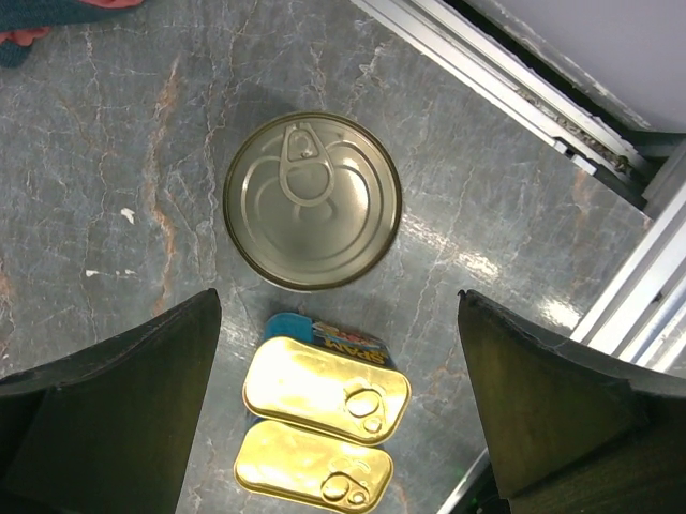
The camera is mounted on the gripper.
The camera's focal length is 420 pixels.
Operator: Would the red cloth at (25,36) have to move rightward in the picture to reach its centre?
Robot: Yes
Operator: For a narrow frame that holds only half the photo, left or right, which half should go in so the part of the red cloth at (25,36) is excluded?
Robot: Right
